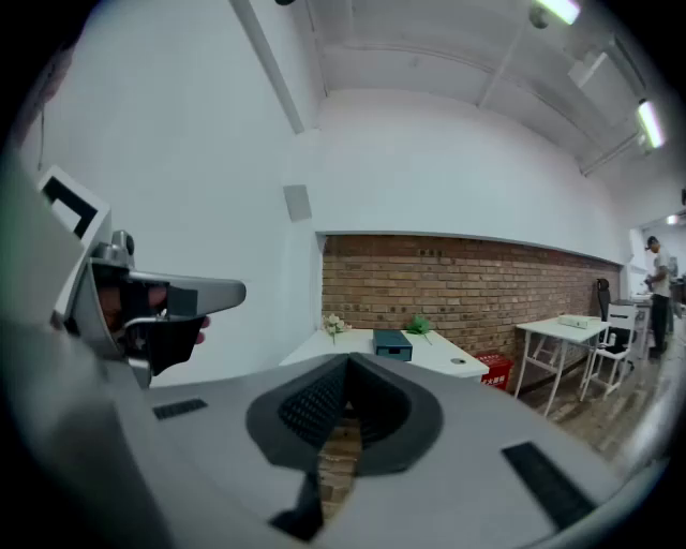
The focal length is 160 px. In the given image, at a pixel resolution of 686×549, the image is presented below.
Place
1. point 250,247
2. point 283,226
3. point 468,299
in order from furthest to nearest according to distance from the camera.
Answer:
point 468,299 → point 283,226 → point 250,247

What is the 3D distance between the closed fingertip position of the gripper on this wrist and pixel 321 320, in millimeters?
1068

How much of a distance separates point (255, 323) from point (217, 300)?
679mm

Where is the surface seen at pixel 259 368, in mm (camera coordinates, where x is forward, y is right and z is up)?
(656, -427, -454)

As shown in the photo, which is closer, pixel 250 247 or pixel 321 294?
pixel 250 247

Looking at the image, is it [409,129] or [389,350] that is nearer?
[389,350]

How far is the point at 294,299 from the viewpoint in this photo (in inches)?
37.53

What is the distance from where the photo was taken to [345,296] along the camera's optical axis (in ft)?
3.70

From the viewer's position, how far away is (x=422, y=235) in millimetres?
1038

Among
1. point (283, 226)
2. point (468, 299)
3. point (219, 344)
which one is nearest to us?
point (219, 344)

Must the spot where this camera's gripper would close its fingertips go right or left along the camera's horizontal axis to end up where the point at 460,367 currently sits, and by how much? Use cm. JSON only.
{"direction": "right", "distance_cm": 44.1}

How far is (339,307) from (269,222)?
2.323 feet

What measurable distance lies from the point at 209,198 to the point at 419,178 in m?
1.22

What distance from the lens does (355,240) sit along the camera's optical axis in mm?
1162

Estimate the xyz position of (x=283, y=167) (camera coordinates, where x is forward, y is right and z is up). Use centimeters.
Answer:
(85.2, -40.2, 66.3)

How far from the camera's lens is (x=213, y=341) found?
17.11 inches

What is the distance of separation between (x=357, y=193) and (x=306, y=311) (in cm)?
84.4

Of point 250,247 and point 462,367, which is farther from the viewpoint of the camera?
point 250,247

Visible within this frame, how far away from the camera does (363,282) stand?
1.12m

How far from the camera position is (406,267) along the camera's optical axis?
1102mm

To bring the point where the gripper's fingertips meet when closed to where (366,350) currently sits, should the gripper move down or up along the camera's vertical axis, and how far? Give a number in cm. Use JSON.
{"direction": "down", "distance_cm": 30.5}

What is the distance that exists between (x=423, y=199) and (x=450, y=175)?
1.142 ft

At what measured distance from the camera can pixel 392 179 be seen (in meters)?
1.01

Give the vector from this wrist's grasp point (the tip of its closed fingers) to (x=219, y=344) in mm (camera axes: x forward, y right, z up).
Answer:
(349, -452, -197)

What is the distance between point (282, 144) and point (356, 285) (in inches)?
41.75

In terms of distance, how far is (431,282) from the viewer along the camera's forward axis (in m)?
1.07

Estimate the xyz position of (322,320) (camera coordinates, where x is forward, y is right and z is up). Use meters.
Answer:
(1.034, -0.173, -0.302)
